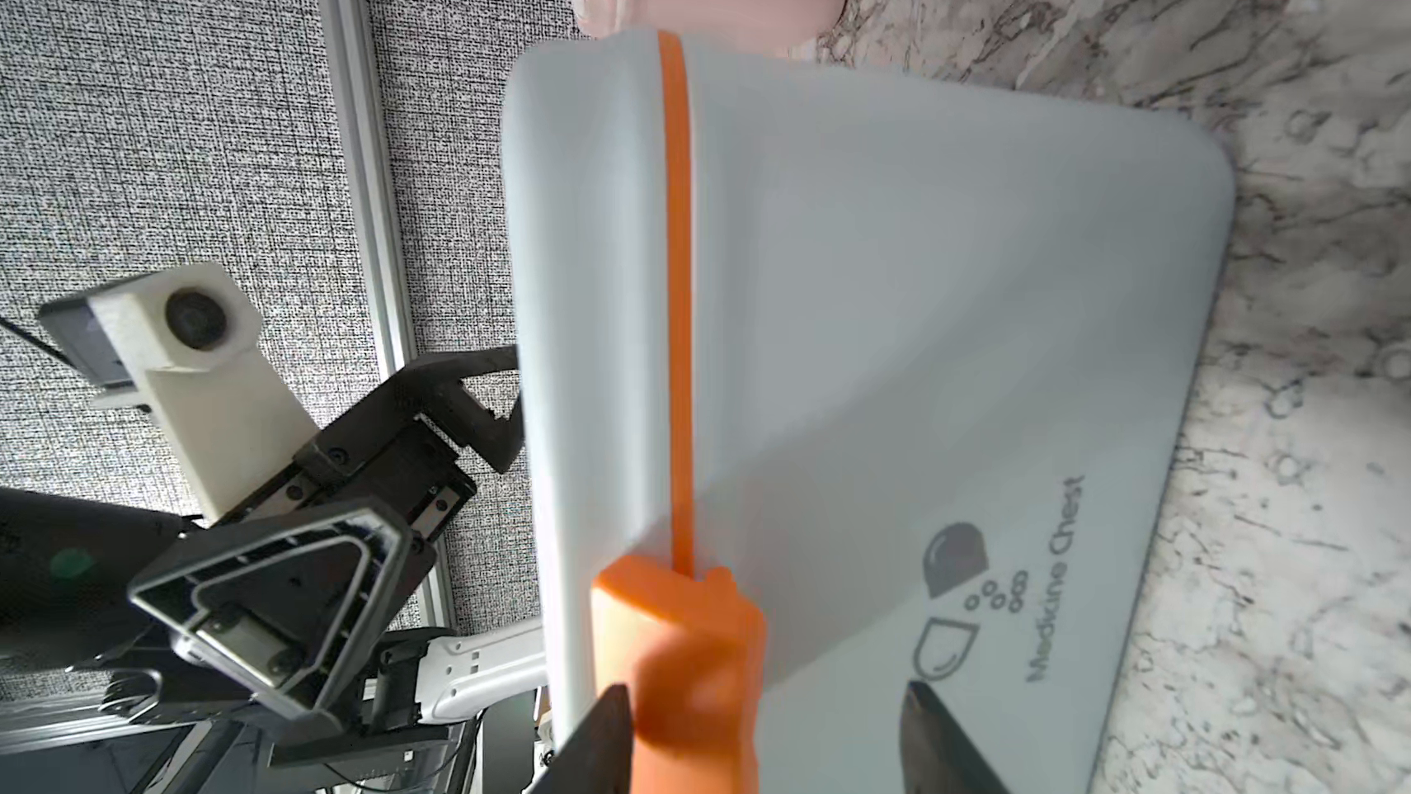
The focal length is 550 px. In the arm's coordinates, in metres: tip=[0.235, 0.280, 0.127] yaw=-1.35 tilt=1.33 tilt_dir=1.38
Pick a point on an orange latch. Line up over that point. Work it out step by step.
Orange latch: pixel (684, 659)
Going straight down, the gripper lands at: (772, 718)
Error right in the image ≈ 0.003 m
Error up in the image ≈ 0.013 m
Image right, in the arm's axes = (cos(yaw), sin(yaw)) = (cos(-1.35), sin(-1.35)) = (0.219, -0.976)
Image up, in the arm's axes = (-sin(yaw), cos(yaw)) = (0.976, 0.219)
Move = error right × image right + error up × image up = 0.003 × (0.219, -0.976) + 0.013 × (0.976, 0.219) = (0.013, 0.000) m
Target = tip + move = (0.235, 0.280) + (0.013, 0.000) = (0.248, 0.280) m
Distance to move = √(0.013² + 0.000²) = 0.013 m
Lined up before the move (within 0.02 m)? 0.013 < 0.02, so yes
